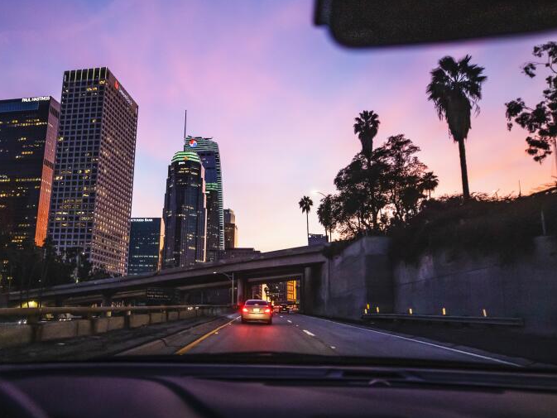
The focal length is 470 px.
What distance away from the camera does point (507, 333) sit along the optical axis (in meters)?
21.4

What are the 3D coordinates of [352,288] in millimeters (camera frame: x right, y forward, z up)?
(6768, 47249, -7718)

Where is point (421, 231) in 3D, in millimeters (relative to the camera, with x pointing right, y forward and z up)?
(10190, 36823, -1669)

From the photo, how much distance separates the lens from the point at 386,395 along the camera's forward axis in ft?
8.30

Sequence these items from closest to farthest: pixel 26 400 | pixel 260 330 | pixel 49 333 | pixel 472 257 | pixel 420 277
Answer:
pixel 26 400 < pixel 49 333 < pixel 260 330 < pixel 472 257 < pixel 420 277

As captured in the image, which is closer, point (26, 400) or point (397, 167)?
point (26, 400)

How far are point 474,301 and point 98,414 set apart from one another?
2805 centimetres

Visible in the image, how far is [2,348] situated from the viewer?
345 inches

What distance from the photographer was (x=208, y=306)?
6056 cm

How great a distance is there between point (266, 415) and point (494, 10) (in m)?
3.69

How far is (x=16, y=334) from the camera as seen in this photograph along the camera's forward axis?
947cm

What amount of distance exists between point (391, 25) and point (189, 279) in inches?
3005

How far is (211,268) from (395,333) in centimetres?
5230

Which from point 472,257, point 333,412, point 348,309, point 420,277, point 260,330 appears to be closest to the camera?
point 333,412

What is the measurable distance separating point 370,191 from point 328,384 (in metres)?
50.2

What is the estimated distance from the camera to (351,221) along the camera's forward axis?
182 ft

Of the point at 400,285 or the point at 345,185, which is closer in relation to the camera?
the point at 400,285

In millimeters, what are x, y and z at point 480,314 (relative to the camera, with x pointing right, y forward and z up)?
(10259, 26643, -5552)

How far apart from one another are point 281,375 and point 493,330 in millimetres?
22814

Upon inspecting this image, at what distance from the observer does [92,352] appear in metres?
8.29

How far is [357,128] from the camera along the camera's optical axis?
196 ft

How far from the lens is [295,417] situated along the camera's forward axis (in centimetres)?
215

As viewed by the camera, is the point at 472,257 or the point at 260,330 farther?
the point at 472,257
